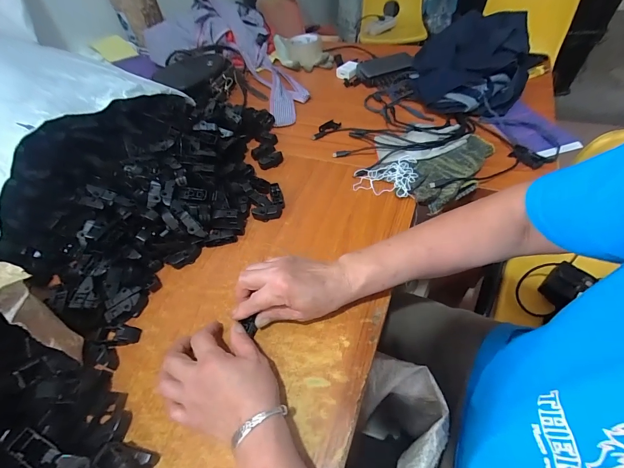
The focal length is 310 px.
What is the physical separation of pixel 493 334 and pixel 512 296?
0.950ft

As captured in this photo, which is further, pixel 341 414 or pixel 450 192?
pixel 450 192

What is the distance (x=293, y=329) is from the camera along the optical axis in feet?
1.274

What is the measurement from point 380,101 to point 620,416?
0.634 metres

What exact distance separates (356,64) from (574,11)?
4.253 feet

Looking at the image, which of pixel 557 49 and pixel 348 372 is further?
pixel 557 49

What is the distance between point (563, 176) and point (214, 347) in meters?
0.399

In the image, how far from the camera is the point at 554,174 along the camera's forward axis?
0.334m

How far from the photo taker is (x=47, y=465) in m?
0.304

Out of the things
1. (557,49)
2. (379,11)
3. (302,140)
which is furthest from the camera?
(379,11)

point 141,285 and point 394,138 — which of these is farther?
point 394,138

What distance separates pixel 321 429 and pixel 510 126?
1.949ft

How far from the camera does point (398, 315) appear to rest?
0.482m

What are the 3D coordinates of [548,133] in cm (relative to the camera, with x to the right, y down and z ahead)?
(42.5, -18.1, 56.6)

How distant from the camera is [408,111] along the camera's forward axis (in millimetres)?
651

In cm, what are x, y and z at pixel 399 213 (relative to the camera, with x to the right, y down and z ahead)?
(13.6, -3.2, 49.2)

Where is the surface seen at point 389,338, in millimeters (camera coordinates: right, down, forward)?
(111, 151, 455)

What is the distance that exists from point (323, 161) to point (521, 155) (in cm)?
34.1

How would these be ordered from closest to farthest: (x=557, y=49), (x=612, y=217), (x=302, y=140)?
(x=612, y=217) < (x=302, y=140) < (x=557, y=49)

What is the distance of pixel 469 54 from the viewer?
26.42 inches

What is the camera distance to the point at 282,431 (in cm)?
27.8

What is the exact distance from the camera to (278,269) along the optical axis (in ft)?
1.182

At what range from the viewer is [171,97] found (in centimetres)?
57.8
